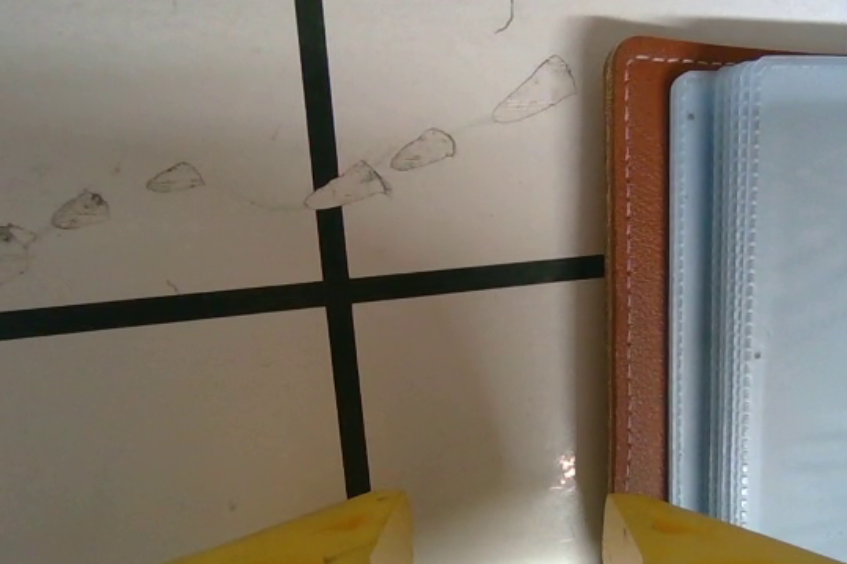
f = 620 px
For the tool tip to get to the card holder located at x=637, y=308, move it 2.1 cm to the right, 2.5 cm up and 2.2 cm forward.
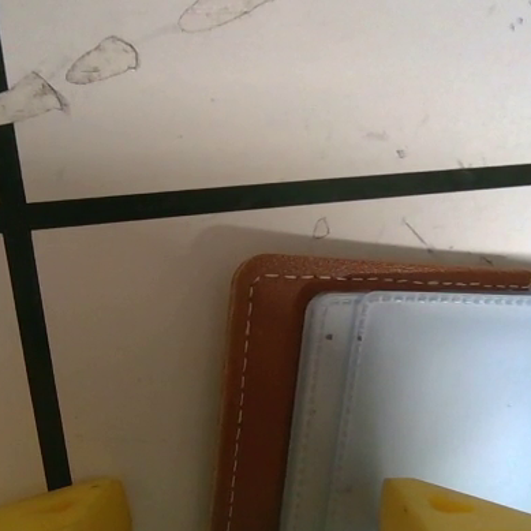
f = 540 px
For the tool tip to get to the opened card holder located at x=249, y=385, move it 0.0 cm to the left, 2.1 cm up and 0.5 cm forward.
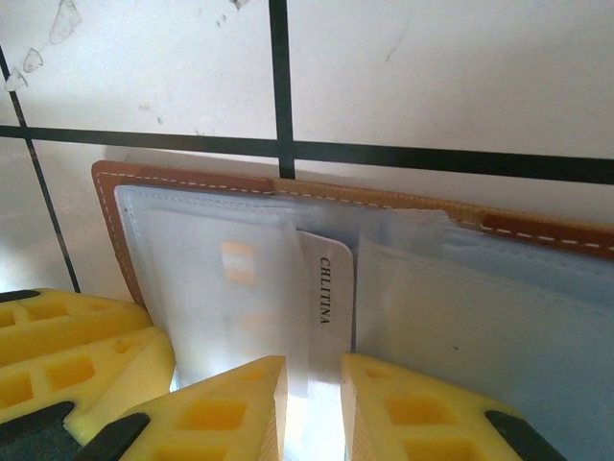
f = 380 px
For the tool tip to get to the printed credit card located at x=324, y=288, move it 0.2 cm to the right, 2.3 cm up and 0.3 cm forward.
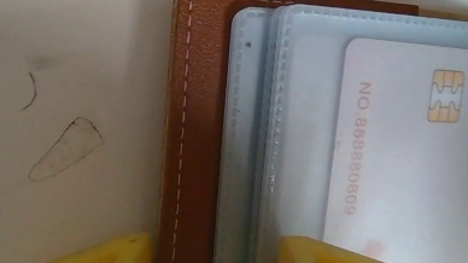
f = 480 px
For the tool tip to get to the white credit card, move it 4.5 cm to the right, 1.4 cm up and 1.5 cm forward.
